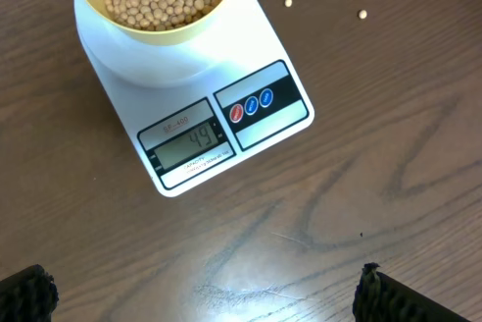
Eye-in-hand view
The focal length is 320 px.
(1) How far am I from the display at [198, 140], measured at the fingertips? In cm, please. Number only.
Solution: 18.6
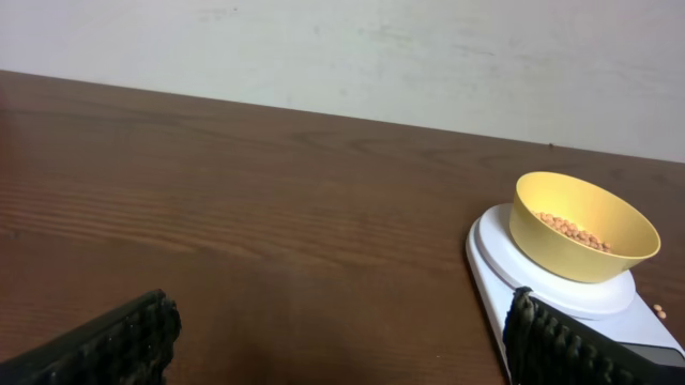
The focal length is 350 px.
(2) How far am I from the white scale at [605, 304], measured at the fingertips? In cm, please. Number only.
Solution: 29.4
